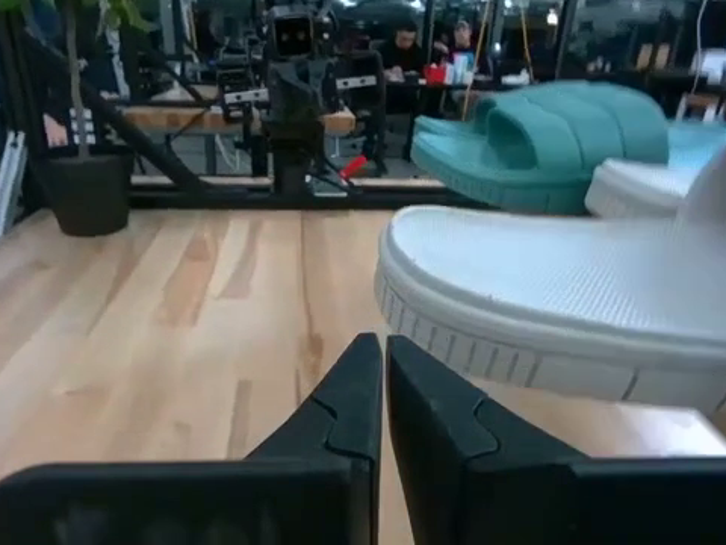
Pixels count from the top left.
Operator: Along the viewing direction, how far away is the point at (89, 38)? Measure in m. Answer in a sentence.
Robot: The point at (89, 38) sits 0.573m from the camera.
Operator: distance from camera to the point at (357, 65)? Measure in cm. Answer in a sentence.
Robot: The point at (357, 65) appears at a camera distance of 55.7cm.
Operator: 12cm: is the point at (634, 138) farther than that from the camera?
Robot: Yes.
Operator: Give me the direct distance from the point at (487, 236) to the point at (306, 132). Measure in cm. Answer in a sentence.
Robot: Between the point at (487, 236) and the point at (306, 132), the distance is 58.0cm.
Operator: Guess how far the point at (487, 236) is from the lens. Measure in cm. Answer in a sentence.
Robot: The point at (487, 236) appears at a camera distance of 16.8cm.
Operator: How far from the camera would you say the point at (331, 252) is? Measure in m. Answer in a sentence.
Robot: The point at (331, 252) sits 0.608m from the camera.
